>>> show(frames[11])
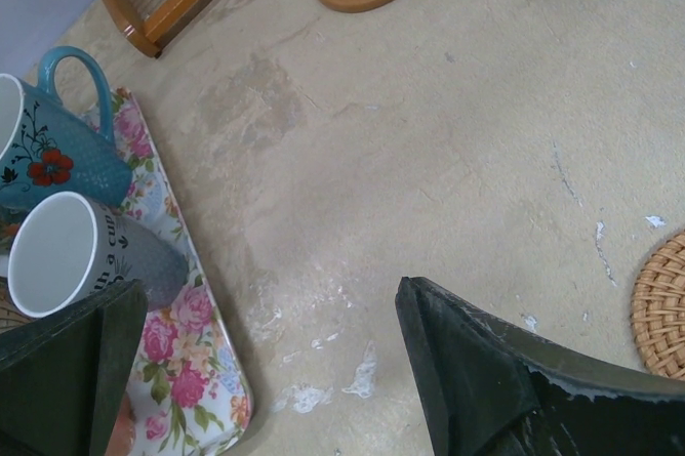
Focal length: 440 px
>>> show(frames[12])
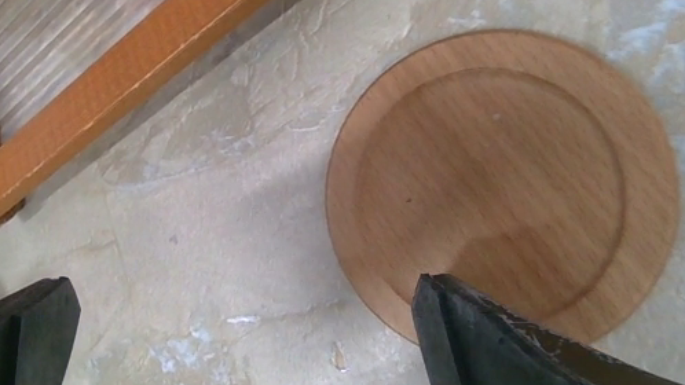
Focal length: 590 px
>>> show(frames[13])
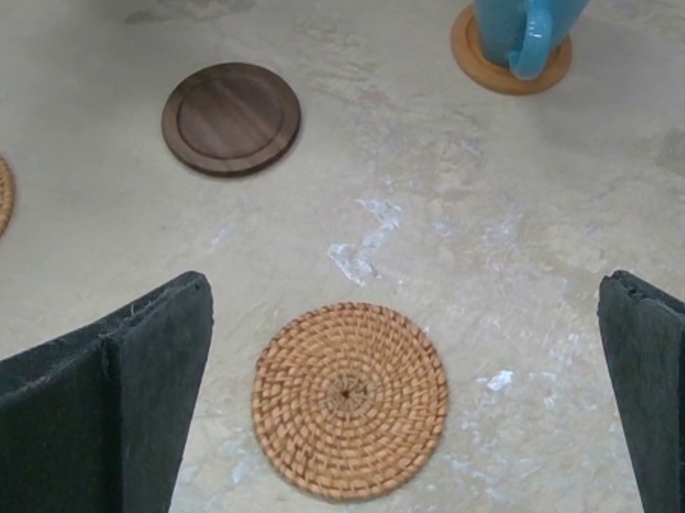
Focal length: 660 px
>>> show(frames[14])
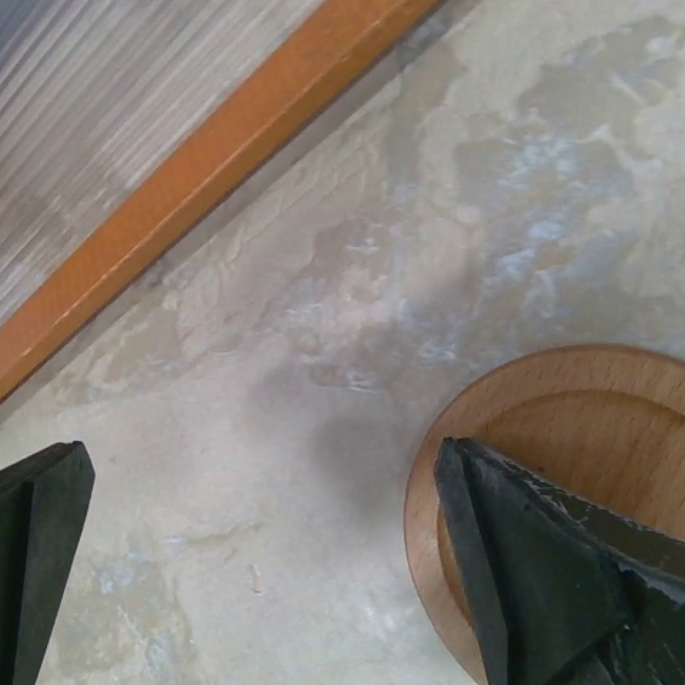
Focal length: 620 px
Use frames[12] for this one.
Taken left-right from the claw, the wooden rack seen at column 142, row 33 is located 4cm to the left.
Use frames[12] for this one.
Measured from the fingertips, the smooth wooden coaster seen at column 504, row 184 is 7cm away.
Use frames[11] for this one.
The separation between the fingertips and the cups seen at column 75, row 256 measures 18cm.
